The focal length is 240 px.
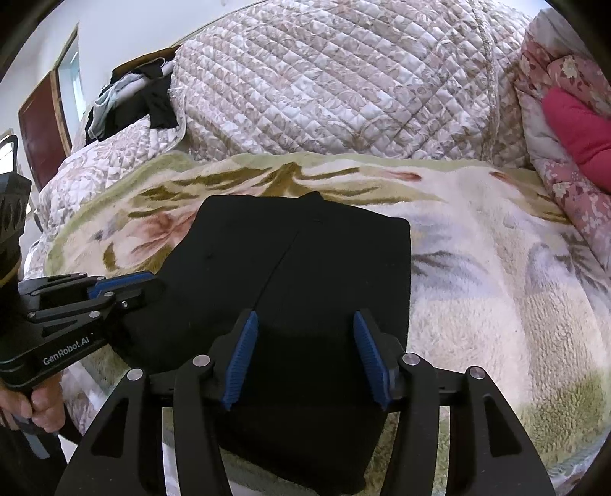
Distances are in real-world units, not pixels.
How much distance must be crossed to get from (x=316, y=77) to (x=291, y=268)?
0.46 m

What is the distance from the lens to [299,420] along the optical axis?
0.09 m

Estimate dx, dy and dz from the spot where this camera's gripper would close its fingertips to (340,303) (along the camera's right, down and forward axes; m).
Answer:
(0.020, -0.009, 0.003)

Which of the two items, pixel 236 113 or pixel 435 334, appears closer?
pixel 435 334

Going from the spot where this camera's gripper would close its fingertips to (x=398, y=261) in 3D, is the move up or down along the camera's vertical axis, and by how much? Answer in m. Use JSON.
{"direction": "up", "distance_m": 0.033}

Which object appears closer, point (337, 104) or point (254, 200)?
point (254, 200)

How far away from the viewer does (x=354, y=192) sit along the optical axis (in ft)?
0.93

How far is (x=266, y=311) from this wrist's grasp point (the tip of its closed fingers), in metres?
0.02

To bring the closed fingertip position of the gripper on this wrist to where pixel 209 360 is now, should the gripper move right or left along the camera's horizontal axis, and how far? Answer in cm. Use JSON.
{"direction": "left", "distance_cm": 3.5}

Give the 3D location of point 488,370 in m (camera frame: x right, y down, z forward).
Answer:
(0.103, 0.064, 0.089)

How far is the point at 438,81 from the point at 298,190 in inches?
13.95

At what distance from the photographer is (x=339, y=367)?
10.6cm

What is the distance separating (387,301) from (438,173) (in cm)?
29.4

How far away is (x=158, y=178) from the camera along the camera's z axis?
0.45m

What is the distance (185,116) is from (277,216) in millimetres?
545

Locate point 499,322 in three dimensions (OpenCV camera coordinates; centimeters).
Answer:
(12.9, 4.4, 11.0)

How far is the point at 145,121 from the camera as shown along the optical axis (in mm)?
459

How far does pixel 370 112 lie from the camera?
37.9cm

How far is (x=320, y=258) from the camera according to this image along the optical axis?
159 millimetres

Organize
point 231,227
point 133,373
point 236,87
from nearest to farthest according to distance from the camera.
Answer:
point 133,373, point 231,227, point 236,87

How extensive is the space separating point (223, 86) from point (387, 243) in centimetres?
56.9

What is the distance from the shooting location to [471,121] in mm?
313

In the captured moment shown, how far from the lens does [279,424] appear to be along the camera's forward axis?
88mm

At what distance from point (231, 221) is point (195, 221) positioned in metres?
0.04

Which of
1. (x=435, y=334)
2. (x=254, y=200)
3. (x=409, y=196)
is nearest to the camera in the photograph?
(x=435, y=334)

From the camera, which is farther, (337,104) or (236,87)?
(236,87)

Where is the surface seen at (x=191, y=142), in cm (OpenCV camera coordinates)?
(-31.3, -31.6, 54.4)
